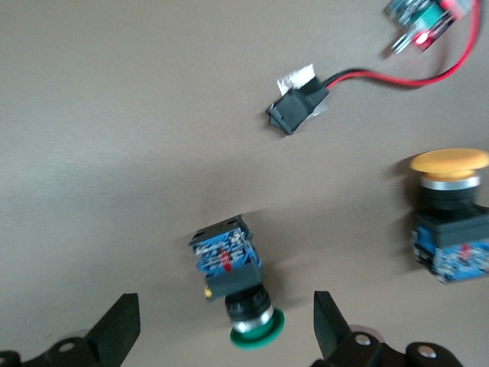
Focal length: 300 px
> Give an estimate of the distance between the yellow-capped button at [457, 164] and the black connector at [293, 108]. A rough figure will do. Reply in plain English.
Roughly 100 mm in a straight line.
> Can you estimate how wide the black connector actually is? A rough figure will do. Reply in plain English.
My estimate is 19 mm.
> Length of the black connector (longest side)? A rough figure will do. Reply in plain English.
38 mm, roughly.
